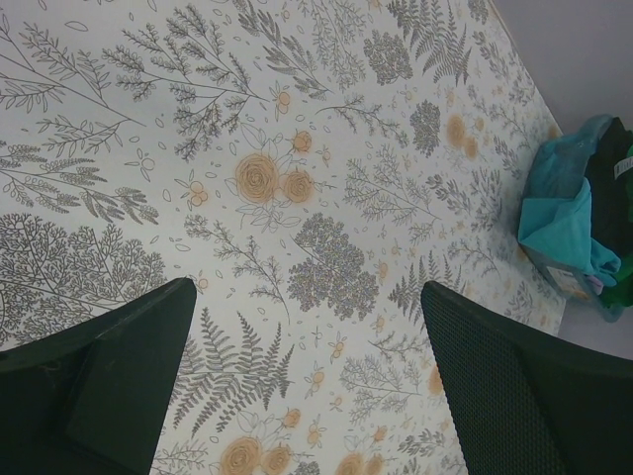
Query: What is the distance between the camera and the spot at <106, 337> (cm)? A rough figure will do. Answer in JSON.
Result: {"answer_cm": 9}
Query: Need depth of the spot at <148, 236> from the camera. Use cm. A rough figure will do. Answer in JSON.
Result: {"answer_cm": 27}
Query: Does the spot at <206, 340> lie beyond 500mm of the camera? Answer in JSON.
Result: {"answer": false}
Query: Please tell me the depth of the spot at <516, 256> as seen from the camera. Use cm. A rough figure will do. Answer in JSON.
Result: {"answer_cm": 61}
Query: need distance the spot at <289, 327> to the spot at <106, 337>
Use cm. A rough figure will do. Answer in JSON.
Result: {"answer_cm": 27}
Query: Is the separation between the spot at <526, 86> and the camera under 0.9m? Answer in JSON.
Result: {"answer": true}
